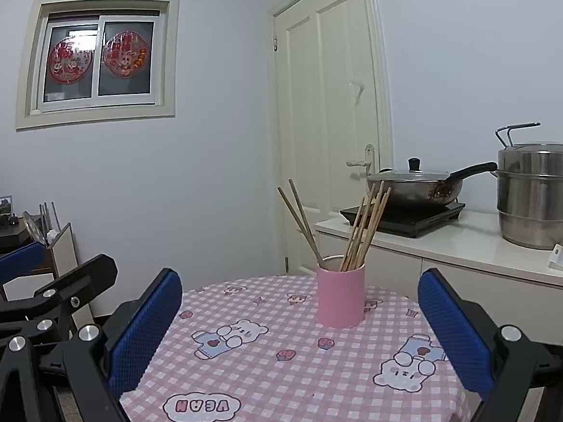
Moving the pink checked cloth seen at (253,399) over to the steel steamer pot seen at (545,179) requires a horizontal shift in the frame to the right.
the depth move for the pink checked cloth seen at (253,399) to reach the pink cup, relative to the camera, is farther
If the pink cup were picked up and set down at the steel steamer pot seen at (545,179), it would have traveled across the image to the right.
